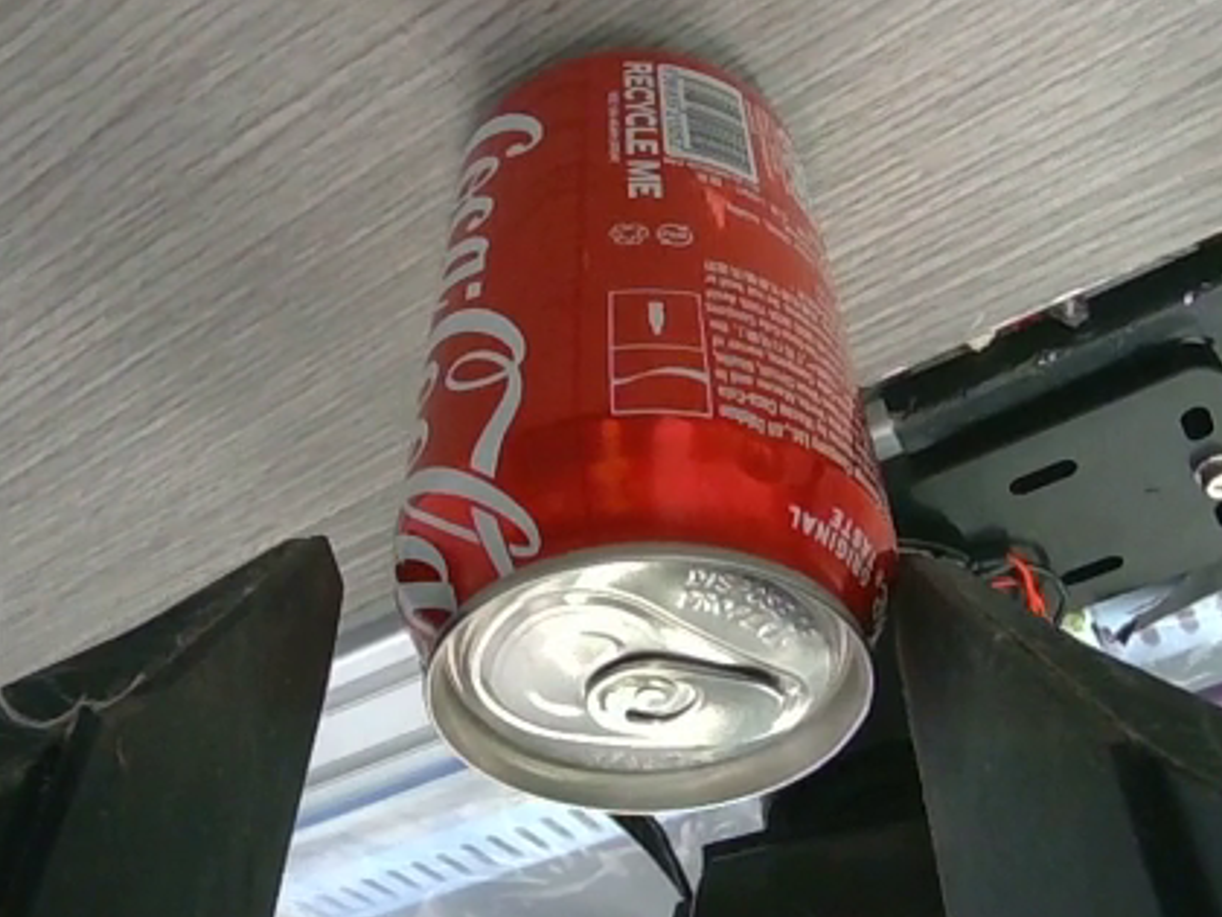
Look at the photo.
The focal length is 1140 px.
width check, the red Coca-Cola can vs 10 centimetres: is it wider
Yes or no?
No.
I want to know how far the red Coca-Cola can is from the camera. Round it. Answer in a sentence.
The red Coca-Cola can lies at roughly 12 centimetres from the camera.
